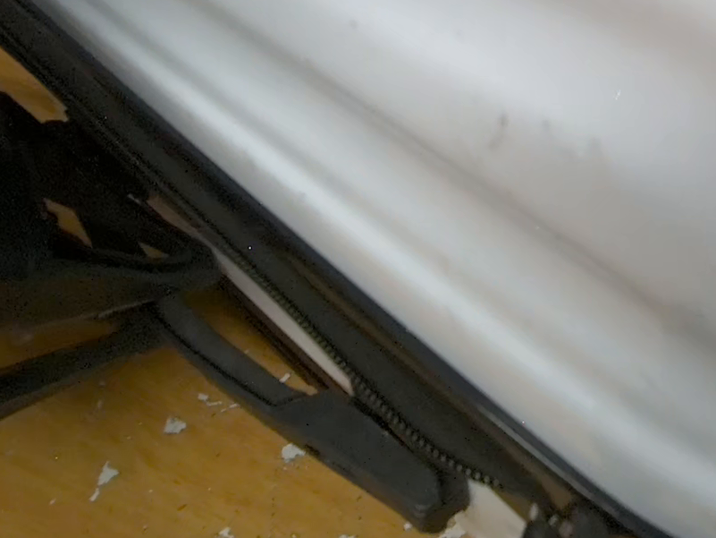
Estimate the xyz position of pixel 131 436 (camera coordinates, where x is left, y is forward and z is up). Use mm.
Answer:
(84, 285, -61)

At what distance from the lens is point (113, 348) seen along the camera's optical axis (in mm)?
231

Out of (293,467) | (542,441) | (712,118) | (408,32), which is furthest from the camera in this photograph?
(293,467)

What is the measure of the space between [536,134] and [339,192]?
0.048 m

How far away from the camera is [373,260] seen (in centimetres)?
10.4

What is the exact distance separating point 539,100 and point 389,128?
0.087ft

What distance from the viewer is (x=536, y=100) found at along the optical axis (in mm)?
60

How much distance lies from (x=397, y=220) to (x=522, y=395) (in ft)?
0.110

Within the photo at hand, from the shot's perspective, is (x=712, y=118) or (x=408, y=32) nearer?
(x=712, y=118)

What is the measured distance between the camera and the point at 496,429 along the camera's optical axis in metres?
0.105

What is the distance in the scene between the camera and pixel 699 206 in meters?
0.052

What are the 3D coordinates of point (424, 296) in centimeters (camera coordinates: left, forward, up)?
(-1.1, 10.0, -0.4)

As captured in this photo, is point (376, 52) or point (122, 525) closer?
point (376, 52)

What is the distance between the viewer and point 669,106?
5.0 cm

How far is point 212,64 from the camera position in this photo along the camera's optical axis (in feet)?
0.382

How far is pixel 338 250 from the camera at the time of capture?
0.111 meters
